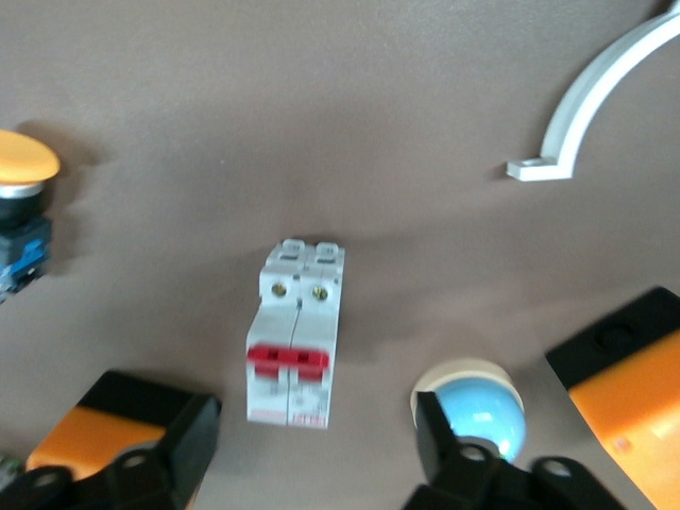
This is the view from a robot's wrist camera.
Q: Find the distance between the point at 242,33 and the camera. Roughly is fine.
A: around 18 cm
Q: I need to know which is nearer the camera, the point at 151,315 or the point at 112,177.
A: the point at 112,177
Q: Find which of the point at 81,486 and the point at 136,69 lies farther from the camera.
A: the point at 136,69
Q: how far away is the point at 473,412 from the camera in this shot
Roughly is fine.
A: around 21 cm
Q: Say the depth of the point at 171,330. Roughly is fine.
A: around 24 cm
